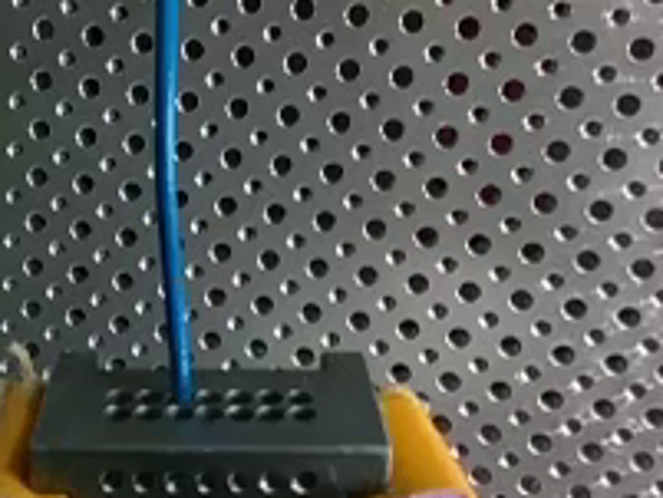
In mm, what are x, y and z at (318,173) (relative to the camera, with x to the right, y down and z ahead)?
(-5, -30, 393)

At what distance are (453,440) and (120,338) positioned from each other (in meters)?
0.15

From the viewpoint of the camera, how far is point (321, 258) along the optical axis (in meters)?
0.41

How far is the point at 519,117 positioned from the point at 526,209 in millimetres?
36

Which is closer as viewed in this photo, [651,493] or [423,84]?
[423,84]

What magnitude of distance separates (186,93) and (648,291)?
19.3cm

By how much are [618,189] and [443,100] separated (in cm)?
7.3

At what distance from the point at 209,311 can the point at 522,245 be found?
12.8 centimetres

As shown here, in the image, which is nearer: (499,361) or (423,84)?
(423,84)

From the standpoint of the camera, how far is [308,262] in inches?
15.94

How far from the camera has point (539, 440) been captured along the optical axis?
427 millimetres

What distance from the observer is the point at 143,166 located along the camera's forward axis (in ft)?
1.30

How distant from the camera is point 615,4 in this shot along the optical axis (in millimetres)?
369

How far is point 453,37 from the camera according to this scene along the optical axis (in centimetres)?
37.5

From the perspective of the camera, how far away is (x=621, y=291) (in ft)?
1.32

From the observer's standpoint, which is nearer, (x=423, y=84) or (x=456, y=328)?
(x=423, y=84)

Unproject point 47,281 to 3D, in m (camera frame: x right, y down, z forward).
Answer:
(-0.121, 0.014, 0.414)

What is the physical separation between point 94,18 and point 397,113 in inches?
4.82

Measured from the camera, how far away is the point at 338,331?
41.4cm

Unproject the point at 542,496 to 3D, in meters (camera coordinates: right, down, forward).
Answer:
(0.087, 0.104, 0.430)

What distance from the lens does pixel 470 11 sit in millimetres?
372
